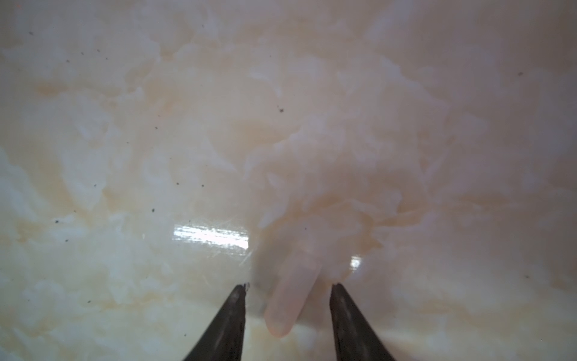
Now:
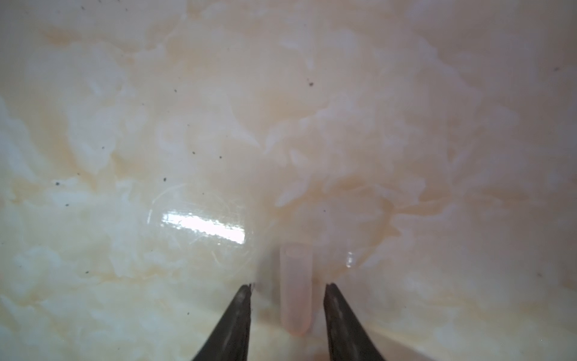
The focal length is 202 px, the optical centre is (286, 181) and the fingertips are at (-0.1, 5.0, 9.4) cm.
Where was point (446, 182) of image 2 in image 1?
[422, 192]
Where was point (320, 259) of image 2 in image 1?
[305, 276]
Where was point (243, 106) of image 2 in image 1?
[220, 137]
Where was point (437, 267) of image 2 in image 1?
[422, 275]
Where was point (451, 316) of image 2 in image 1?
[441, 323]
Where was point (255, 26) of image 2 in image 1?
[224, 62]
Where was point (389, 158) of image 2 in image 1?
[363, 173]
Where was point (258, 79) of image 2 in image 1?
[231, 110]
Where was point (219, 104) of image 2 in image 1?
[197, 136]
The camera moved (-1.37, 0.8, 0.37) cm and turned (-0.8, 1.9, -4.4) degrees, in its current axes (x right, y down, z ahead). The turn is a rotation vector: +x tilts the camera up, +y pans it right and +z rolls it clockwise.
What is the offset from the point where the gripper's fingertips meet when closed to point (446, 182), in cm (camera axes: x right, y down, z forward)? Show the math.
Same point in image 1: (422, 192)
Lens distortion: small
Corrected for the turn = (422, 192) rotated by (0.8, -1.9, 4.4) degrees = (411, 199)
Shift in x = 411 - 446 = -35 px
Pixels from centre = 411 - 286 = 125 px
Depth = (focal length * move right - pixels from centre * move ahead) / shift = (202 * (-1.37) - 125 * 0.37) / (-35) = (-276.74 - 46.25) / (-35) = -322.99 / (-35) = 9.2 cm
Right of the camera = (x - centre x) * depth / focal length = (446 - 286) * 9.2 / 202 = 7.3 cm
Down from the camera = (y - centre y) * depth / focal length = (182 - 181) * 9.2 / 202 = 0.0 cm
From the fingertips = (right, down, depth) - fingertips = (7.3, 0.0, 9.2) - (-0.1, 5.0, 9.4) = (7.4, -5.0, -0.2) cm
Between the fingers? no
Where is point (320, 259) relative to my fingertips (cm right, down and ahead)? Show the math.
Same point in image 1: (305, 276)
Lens distortion: small
Corrected for the turn = (305, 276) rotated by (0.8, -1.9, 4.4) degrees = (291, 273)
Shift in x = 291 - 320 = -29 px
Pixels from centre = 291 - 286 = 5 px
Depth = (focal length * move right - pixels from centre * move ahead) / shift = (202 * (-1.37) - 5 * 0.37) / (-29) = (-276.74 - 1.85) / (-29) = -278.59 / (-29) = 9.6 cm
Right of the camera ~ 1.6 cm
Down from the camera ~ 3.5 cm
From the fingertips = (right, down, depth) - fingertips = (1.6, 3.5, 9.6) - (-0.1, 5.0, 9.4) = (1.7, -1.5, 0.2) cm
Between the fingers? maybe
